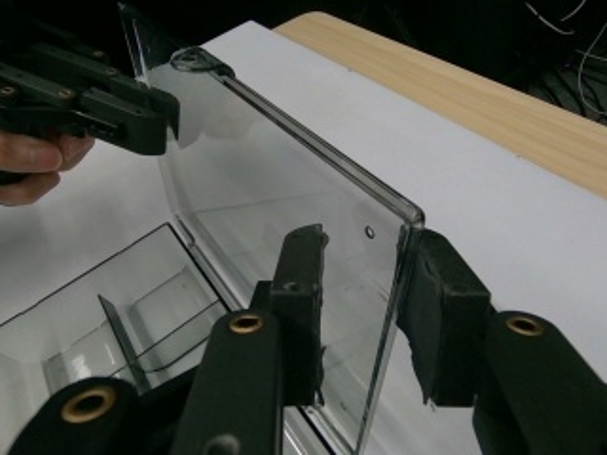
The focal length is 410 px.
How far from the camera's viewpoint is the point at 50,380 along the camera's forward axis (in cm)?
26.2

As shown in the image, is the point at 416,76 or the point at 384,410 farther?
the point at 416,76

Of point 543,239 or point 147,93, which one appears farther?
point 543,239

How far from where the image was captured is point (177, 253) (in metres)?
0.283

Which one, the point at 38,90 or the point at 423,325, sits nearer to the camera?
the point at 423,325

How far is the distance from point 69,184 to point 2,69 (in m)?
0.212

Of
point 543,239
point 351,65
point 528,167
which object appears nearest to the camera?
point 543,239

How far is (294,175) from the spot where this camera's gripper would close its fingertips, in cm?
2.7

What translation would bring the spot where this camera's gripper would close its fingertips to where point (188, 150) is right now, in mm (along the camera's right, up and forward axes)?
(-71, 45, 98)

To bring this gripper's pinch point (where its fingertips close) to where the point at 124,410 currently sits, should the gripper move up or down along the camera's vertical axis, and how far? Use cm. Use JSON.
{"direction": "down", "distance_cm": 1.7}

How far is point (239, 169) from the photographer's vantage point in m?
0.169

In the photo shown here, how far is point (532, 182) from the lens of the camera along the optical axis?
28.7 centimetres

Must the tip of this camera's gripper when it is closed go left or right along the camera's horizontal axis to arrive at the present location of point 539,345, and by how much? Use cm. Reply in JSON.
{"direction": "right", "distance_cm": 2.3}

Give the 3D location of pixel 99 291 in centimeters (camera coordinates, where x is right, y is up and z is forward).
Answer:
(-12.8, -4.0, 26.3)

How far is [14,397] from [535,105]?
447mm

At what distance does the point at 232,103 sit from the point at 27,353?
218 mm

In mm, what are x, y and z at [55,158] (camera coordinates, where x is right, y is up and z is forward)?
(-132, 37, 225)

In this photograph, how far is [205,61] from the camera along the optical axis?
0.165 metres

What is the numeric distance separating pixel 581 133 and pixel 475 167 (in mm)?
113

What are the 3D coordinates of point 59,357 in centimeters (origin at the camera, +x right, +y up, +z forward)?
(-15.7, -8.4, 27.0)

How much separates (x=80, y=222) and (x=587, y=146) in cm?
42.7

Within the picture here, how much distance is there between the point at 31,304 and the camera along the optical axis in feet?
1.014

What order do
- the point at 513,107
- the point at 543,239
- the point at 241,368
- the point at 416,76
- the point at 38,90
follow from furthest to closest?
the point at 416,76, the point at 513,107, the point at 543,239, the point at 38,90, the point at 241,368

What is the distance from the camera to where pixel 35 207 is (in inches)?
15.13

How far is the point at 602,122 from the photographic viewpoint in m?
1.216

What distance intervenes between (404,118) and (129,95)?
22.9cm

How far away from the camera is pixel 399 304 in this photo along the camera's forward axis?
0.279 feet
